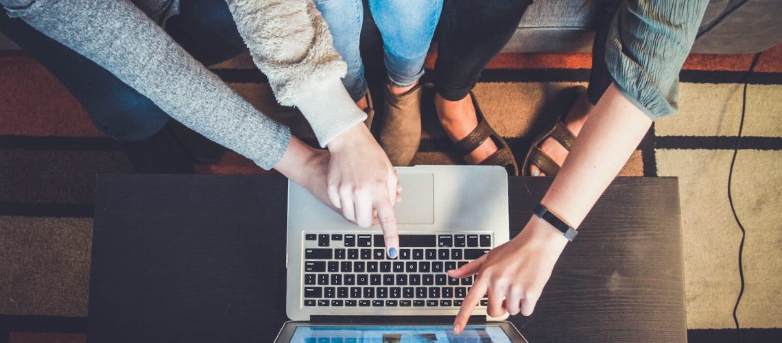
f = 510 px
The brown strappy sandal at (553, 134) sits 112.8 cm from the camera.
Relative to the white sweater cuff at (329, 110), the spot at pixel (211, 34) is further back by 22.8 cm.
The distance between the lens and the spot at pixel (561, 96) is 122.8 cm.
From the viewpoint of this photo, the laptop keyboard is 71.3 cm away.
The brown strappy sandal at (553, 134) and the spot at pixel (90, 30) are 89.3 cm apart.
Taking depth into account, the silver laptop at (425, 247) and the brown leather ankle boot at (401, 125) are 42.4 cm apart.
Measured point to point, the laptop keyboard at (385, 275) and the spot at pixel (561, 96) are 74.1 cm apart.
